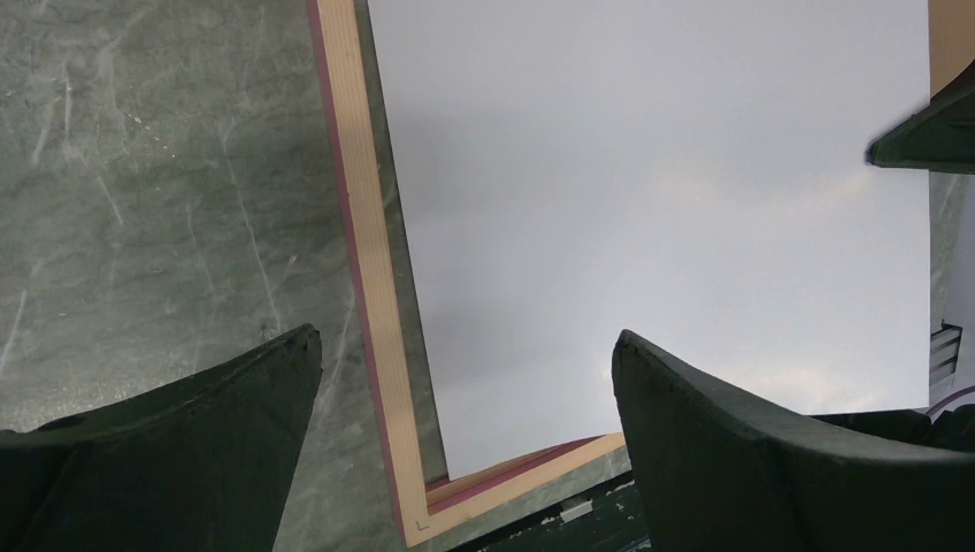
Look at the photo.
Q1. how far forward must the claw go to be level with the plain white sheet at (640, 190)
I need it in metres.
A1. 0.159 m

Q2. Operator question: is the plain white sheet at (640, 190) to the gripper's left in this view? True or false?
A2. false

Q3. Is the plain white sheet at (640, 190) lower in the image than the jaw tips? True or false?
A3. false

